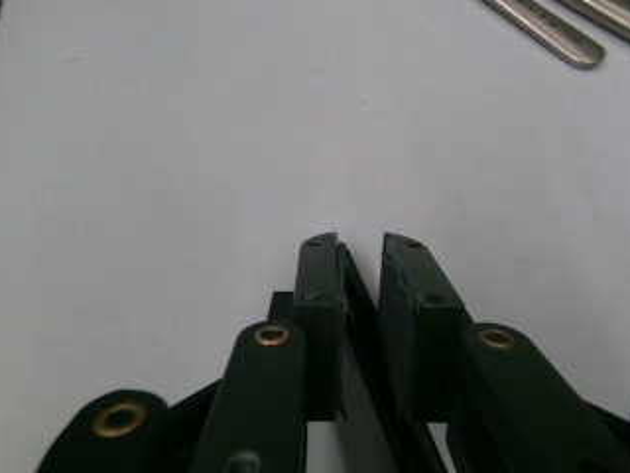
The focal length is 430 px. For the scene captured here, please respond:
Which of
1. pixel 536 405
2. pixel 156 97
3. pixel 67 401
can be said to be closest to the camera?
pixel 536 405

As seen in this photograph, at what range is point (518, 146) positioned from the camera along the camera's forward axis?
0.132 m

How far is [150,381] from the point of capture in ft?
0.341

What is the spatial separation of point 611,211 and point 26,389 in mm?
162

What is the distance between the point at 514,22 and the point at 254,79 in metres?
0.098

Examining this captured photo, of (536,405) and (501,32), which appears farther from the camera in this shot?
(501,32)

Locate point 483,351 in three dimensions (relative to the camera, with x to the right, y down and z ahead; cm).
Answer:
(2.4, 1.7, 6.2)

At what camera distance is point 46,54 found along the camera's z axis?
0.154 metres

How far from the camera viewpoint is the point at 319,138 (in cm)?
13.5

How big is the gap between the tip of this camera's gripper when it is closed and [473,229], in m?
0.037

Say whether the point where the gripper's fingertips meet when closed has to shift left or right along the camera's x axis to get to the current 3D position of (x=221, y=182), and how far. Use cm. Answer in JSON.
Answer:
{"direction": "left", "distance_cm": 3.7}

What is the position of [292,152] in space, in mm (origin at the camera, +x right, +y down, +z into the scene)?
(-7, -26, 133)

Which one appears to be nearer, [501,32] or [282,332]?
[282,332]

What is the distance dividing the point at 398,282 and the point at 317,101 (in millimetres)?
84

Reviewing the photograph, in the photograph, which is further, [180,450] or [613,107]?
[613,107]

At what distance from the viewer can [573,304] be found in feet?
0.360

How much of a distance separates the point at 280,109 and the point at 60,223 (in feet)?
0.247

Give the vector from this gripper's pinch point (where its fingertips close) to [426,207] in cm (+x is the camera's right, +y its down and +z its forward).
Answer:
(2.3, -1.5, 1.1)

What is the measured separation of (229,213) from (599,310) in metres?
0.102

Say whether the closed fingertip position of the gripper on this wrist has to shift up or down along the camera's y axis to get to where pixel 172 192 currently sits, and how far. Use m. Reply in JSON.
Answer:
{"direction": "up", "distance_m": 0.020}

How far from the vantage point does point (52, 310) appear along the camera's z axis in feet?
0.368

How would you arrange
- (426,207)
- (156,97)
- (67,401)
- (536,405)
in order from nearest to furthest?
(536,405)
(67,401)
(426,207)
(156,97)

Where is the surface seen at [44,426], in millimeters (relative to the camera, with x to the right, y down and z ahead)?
(-63, 44, 100)

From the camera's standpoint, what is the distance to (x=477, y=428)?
0.202ft

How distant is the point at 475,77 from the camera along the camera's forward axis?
5.72 inches

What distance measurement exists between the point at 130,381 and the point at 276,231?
0.173ft

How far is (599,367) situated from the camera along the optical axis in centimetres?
10.3
